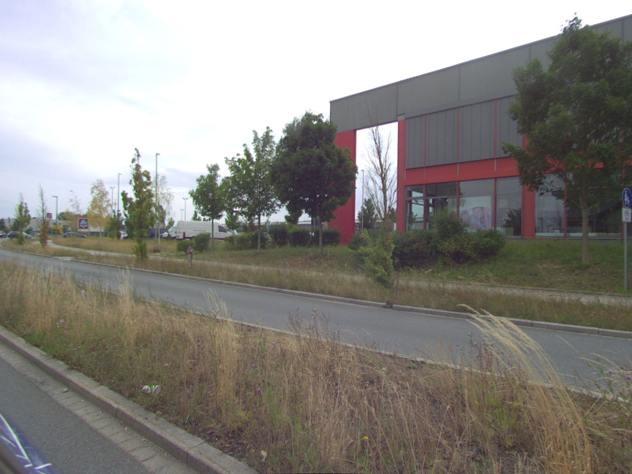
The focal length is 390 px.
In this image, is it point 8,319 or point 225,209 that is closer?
point 8,319

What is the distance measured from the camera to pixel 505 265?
52.1 ft

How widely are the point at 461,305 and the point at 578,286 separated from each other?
23.1 feet

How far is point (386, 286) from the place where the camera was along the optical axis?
11396 millimetres

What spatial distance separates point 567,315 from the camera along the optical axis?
27.8 ft

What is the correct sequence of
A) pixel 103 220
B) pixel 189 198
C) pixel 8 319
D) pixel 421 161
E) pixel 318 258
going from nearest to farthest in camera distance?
pixel 8 319 → pixel 318 258 → pixel 421 161 → pixel 189 198 → pixel 103 220

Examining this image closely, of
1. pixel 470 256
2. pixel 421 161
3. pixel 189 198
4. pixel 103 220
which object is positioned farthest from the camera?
pixel 103 220

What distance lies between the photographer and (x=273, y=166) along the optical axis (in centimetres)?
2188

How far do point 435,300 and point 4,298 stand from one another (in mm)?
9517

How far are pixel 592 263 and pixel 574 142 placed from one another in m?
4.43

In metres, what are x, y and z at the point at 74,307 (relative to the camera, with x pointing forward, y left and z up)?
(6.69, 4.05, -1.14)

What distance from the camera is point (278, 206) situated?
2683 centimetres

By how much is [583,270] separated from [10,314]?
16.4 m

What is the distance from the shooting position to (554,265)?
50.1 ft

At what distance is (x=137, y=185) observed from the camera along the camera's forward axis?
836 inches

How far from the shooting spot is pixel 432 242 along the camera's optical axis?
18.2 meters

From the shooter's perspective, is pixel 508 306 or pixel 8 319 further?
pixel 508 306

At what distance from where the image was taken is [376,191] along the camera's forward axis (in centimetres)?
1154

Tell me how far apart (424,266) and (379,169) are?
24.5 ft

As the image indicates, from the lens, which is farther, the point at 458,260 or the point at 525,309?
the point at 458,260

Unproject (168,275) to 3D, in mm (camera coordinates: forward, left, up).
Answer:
(16844, 6270, -1584)

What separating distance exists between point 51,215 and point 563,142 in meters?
37.0

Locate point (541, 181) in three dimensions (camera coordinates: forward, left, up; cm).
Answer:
(1546, -895, 213)
